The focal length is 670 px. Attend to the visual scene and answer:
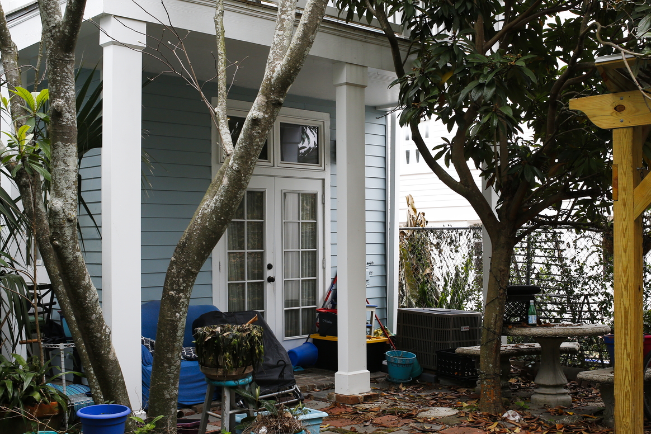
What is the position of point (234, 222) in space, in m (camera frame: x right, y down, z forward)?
(-1.05, 0.07, 7.78)

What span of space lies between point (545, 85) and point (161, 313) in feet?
14.1

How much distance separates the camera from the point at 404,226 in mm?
12301

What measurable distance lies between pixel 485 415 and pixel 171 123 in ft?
14.4

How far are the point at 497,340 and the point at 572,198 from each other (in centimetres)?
144

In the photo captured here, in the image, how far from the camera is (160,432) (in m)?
4.14

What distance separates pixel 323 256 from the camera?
866 cm

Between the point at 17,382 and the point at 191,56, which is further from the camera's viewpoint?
the point at 191,56

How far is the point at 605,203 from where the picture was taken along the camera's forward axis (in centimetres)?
589

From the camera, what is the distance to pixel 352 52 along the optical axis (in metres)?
6.55

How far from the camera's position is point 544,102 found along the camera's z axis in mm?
6426

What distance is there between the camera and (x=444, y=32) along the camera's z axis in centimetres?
593

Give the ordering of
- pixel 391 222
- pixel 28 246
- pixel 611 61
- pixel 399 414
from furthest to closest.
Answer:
pixel 391 222 → pixel 399 414 → pixel 28 246 → pixel 611 61

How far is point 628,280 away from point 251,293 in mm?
4607

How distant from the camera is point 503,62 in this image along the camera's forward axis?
16.9 ft

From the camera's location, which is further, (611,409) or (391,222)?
(391,222)

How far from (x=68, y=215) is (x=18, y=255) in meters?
2.95

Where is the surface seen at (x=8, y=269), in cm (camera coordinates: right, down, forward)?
(-241, 40, 517)

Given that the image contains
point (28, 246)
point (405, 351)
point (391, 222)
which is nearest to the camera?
point (28, 246)

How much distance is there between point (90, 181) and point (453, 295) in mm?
4970

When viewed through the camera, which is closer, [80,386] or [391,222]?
[80,386]

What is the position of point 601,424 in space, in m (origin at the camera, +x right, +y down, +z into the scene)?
(2.26, 1.70, 5.37)

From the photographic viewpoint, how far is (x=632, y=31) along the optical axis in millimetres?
4828
